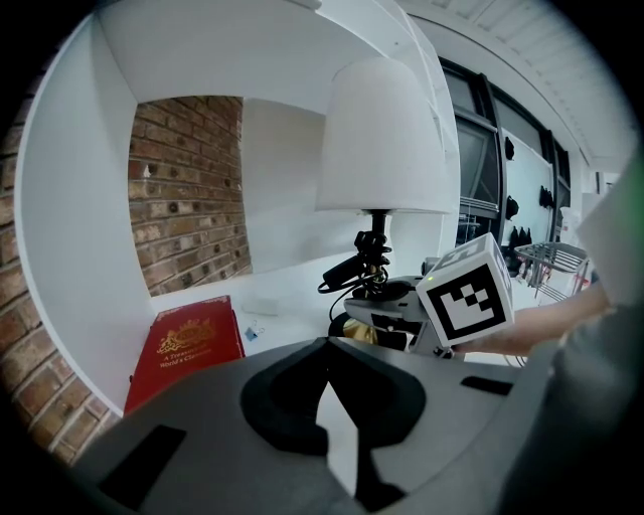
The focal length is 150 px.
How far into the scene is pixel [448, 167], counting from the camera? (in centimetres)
Close to 46.0 centimetres.
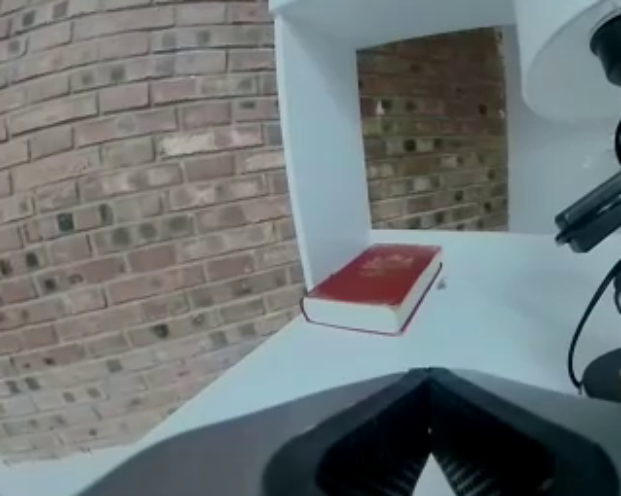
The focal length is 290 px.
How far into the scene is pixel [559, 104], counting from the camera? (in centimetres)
Close to 14.8 centimetres.
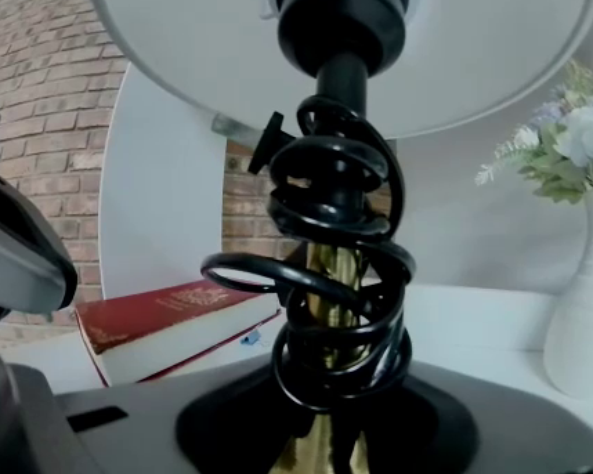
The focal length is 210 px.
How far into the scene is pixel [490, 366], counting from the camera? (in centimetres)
Close to 14.4 centimetres.
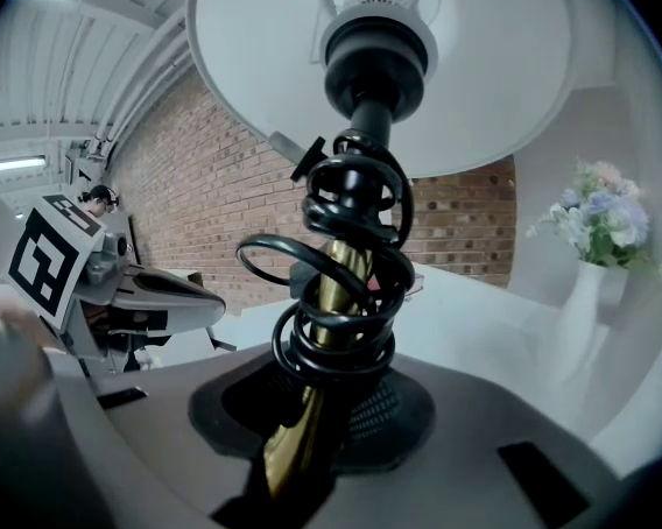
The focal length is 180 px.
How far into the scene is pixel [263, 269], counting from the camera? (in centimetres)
Close to 101.7 centimetres.
